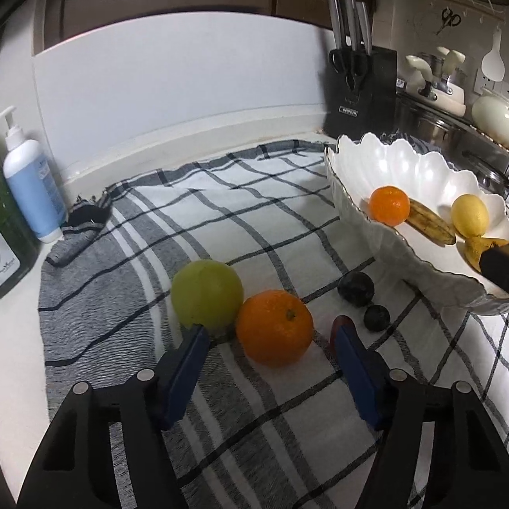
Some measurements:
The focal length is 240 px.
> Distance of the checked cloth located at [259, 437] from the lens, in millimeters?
about 116 millimeters
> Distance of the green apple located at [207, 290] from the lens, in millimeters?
about 137 millimeters
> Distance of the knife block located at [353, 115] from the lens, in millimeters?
about 384 millimeters
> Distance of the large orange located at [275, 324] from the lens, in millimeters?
about 129 millimeters
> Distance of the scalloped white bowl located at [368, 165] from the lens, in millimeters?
about 278 millimeters
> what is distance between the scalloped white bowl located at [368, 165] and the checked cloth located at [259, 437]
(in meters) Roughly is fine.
about 0.31 meters
